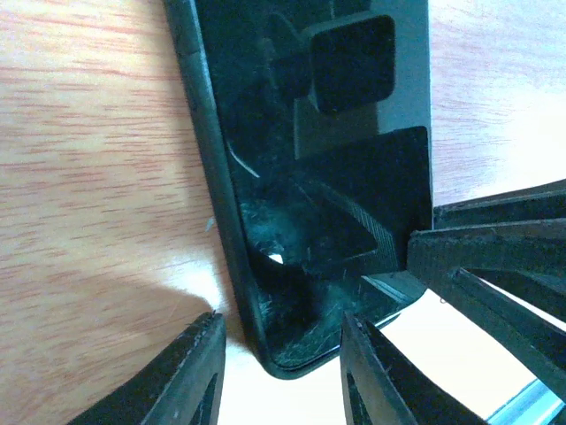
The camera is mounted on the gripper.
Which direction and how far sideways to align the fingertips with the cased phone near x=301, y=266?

right by 0.5 cm

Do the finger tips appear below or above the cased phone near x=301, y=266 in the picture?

below

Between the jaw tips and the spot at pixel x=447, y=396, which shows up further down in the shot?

the spot at pixel x=447, y=396

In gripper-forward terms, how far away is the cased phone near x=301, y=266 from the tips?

1.3 cm

